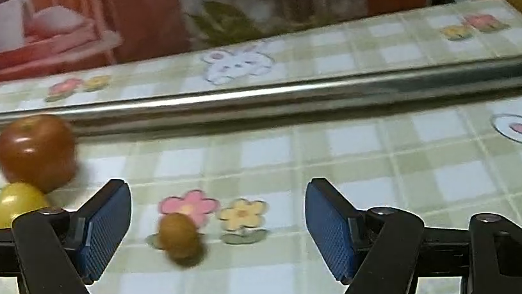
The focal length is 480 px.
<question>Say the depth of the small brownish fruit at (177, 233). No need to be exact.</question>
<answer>27 centimetres.</answer>
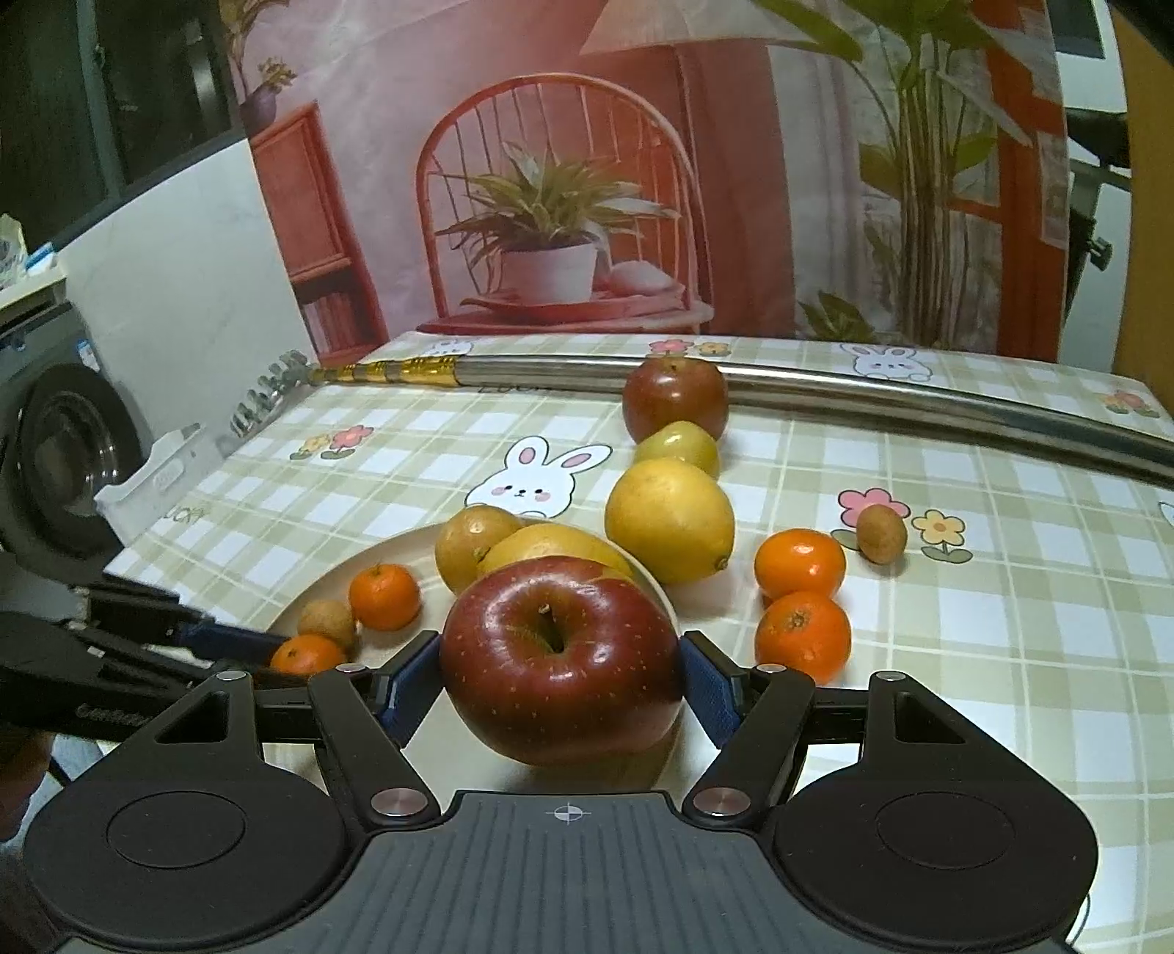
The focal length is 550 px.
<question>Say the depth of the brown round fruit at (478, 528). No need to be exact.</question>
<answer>24 centimetres.</answer>
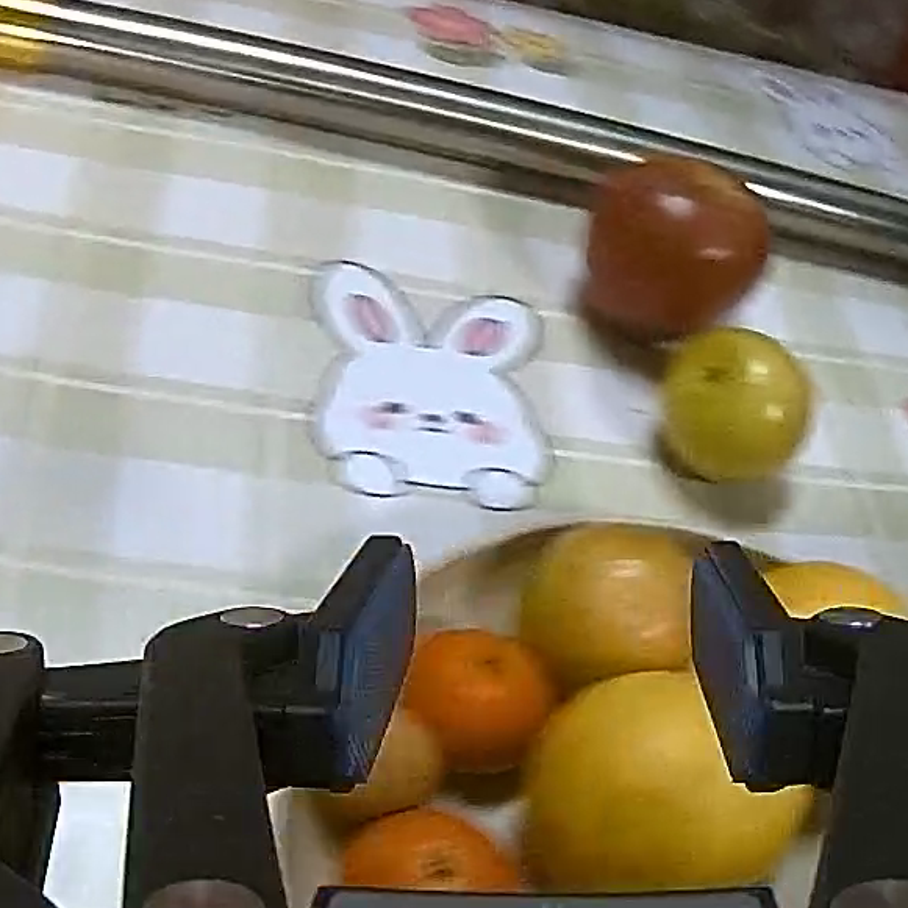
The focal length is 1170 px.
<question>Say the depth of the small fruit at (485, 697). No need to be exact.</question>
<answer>25 centimetres.</answer>
